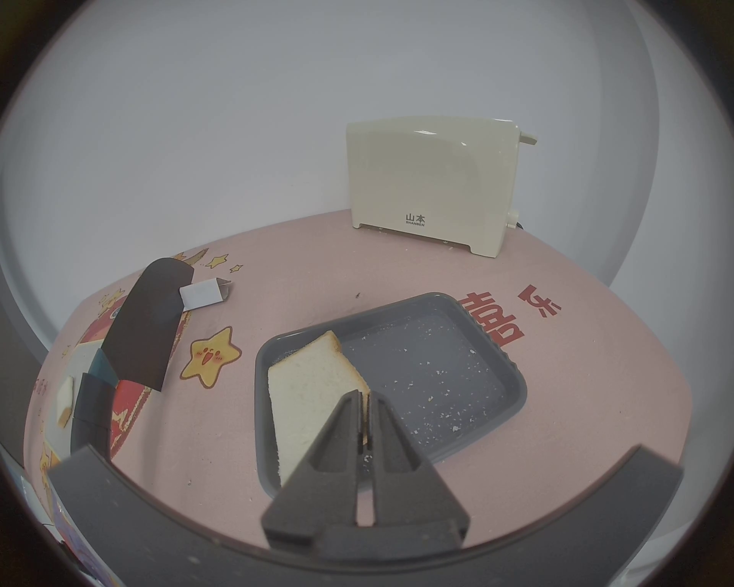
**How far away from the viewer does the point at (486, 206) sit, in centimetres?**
About 18.9 cm from the camera.

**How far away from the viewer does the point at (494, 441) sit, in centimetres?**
About 8.3 cm from the camera.

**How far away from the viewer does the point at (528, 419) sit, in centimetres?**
About 8.7 cm from the camera.

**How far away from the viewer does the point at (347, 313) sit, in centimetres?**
About 16.9 cm from the camera.

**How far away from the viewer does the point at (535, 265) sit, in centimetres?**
About 20.8 cm from the camera.

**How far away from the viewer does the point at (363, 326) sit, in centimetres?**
About 14.8 cm from the camera.

